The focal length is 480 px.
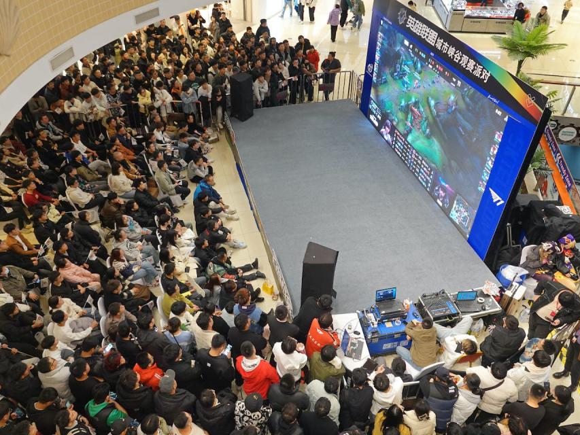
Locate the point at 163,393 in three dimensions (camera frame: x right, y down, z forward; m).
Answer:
(-1.23, 1.71, 4.67)

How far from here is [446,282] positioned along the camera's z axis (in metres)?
7.58

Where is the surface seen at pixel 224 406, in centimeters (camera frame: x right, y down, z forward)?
(-63, 183, 464)

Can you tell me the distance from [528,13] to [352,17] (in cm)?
580

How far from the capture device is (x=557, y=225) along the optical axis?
7.47 metres

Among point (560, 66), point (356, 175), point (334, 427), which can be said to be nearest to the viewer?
point (334, 427)

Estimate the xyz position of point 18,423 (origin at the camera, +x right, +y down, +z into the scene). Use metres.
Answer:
(-2.39, 1.82, 4.22)

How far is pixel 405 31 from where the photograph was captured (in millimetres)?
9213

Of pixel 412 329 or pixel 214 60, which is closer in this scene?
pixel 412 329

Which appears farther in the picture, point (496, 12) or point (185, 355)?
point (496, 12)

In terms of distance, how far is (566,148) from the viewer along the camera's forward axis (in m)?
12.4

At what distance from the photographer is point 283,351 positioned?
5.13 m

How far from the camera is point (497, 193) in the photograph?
289 inches

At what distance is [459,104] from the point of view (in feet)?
26.3

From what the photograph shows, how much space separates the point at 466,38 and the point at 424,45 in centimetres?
877

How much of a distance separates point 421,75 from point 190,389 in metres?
6.77

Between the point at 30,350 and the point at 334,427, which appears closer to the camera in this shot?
the point at 334,427

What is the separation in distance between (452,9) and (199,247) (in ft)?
44.0

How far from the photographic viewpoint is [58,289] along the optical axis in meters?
6.28

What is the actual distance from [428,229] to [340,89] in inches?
240

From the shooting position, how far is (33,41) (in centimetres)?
466

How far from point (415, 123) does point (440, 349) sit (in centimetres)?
466

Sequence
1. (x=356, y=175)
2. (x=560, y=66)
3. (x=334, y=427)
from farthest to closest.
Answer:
(x=560, y=66) → (x=356, y=175) → (x=334, y=427)
